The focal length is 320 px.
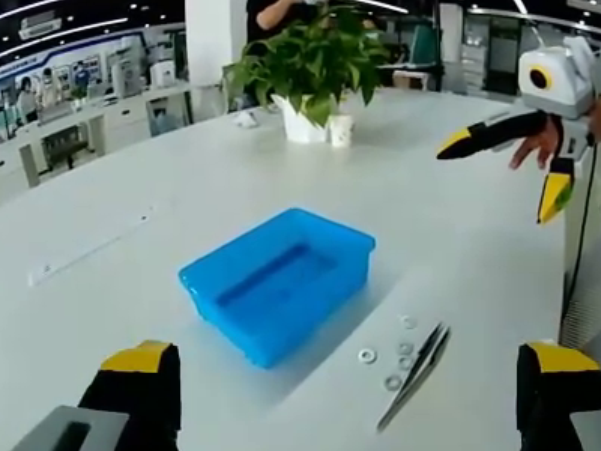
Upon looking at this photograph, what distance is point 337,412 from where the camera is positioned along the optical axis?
211 millimetres

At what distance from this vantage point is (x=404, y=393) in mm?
217

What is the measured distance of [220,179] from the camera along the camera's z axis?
61.7 centimetres

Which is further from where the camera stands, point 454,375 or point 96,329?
point 96,329

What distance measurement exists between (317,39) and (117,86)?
3.26 metres

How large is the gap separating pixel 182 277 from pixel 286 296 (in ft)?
0.35

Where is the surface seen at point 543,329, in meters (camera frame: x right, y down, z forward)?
(0.233, 0.109, 0.233)

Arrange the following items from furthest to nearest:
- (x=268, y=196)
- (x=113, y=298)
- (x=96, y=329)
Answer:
(x=268, y=196) > (x=113, y=298) > (x=96, y=329)

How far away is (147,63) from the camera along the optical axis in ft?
13.70

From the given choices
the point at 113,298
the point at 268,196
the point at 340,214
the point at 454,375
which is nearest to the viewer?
the point at 454,375

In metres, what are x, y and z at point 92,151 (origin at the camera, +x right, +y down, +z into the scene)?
(-2.312, -0.751, 2.862)

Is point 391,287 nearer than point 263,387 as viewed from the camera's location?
No

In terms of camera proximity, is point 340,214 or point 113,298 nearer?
point 113,298

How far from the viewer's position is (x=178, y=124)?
4002 millimetres

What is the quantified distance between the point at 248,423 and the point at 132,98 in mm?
2971

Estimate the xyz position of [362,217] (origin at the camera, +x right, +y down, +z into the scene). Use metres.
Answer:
(0.090, -0.012, 0.454)

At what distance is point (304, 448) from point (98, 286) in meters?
0.32

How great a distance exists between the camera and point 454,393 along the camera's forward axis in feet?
0.68

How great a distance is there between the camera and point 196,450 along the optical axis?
18.6 cm

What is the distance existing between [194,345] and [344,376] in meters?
0.14

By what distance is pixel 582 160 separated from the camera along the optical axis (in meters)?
0.22

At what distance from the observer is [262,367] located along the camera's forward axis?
0.25m

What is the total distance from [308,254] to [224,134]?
677 millimetres
